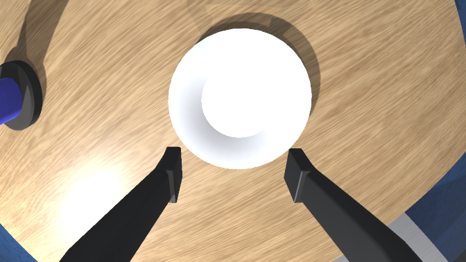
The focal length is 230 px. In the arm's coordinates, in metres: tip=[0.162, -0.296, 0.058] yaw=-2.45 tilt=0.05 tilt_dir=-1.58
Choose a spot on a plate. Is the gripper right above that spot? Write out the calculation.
Plate: at (240, 98)
Spot straight below the gripper: (222, 102)
Error right in the picture: about 0.018 m
Error up in the picture: about 0.005 m
Picture right, in the arm's axes = (cos(yaw), sin(yaw)) = (cos(-2.45), sin(-2.45)) = (-0.770, -0.638)
Picture up, in the arm's axes = (-sin(yaw), cos(yaw)) = (0.638, -0.770)
Move = error right * picture right + error up * picture up = 0.018 * (-0.770, -0.638) + 0.005 * (0.638, -0.770) = (-0.011, -0.015) m
Goal = tip + move = (0.162, -0.296) + (-0.011, -0.015) = (0.151, -0.311) m
Length of the move = sqrt((-0.011)^2 + (-0.015)^2) = 0.019 m
Lined up (within 0.02 m)? 0.019 < 0.02, so yes
